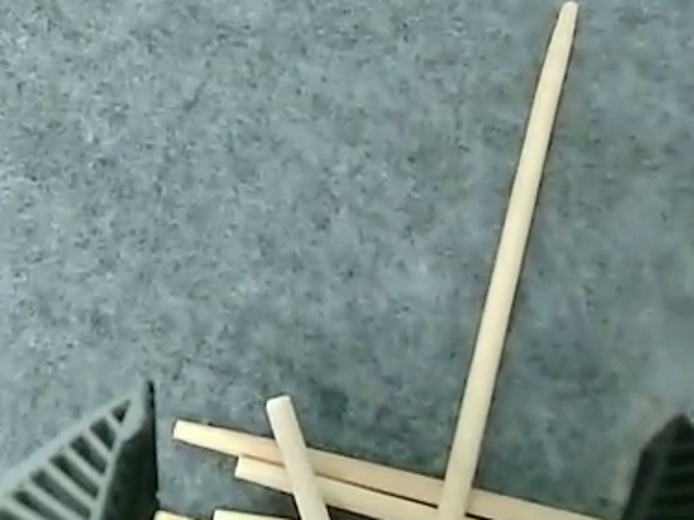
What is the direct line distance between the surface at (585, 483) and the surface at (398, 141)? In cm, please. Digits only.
8.1
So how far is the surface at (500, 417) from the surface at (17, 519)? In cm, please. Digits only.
11.0
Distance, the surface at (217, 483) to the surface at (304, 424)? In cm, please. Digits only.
2.1
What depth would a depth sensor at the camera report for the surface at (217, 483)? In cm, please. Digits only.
16.5
